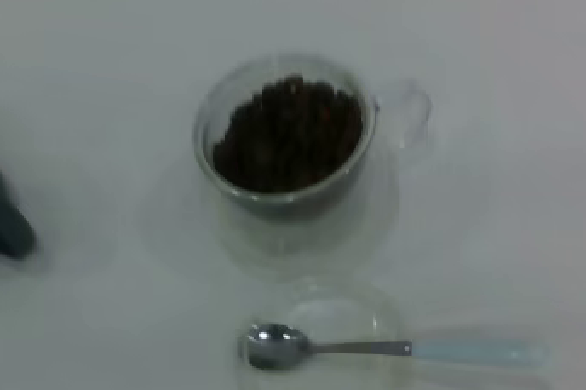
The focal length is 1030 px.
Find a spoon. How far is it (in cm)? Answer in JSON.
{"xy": [276, 346], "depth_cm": 52.0}
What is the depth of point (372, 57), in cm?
60.4
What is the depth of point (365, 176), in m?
0.57
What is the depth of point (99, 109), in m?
0.64
